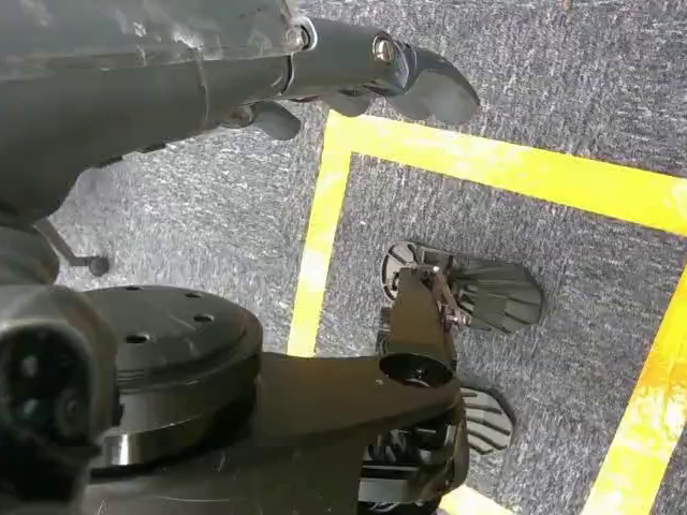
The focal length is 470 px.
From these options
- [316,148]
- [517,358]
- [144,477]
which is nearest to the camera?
[144,477]

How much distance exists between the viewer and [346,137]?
0.73 metres

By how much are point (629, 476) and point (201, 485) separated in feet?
1.86

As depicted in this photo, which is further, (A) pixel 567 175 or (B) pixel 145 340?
(A) pixel 567 175

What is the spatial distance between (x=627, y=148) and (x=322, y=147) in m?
0.44

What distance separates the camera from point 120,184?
43.84 inches

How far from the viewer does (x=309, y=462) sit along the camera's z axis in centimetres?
20.7

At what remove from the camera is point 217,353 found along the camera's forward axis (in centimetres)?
18.8

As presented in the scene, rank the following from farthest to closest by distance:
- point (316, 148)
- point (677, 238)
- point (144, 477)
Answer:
1. point (316, 148)
2. point (677, 238)
3. point (144, 477)

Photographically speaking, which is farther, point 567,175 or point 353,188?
point 353,188

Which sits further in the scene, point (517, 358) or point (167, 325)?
point (517, 358)

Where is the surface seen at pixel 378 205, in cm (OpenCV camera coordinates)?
(5.3, -7.9, 70.9)

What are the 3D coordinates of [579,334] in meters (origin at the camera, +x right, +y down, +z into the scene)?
(0.287, 0.093, 0.556)

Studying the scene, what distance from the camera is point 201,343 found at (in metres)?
0.19

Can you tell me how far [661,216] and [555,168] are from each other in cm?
12.5

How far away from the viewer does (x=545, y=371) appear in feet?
1.92

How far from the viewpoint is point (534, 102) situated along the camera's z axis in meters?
0.56

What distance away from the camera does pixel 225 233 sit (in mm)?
924

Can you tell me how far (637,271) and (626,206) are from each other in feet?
0.25

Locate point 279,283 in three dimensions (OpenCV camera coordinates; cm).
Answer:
(-11.5, 4.8, 85.4)

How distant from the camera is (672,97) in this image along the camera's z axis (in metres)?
0.48

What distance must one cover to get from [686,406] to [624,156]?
0.28 metres

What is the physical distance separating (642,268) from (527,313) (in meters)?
0.14
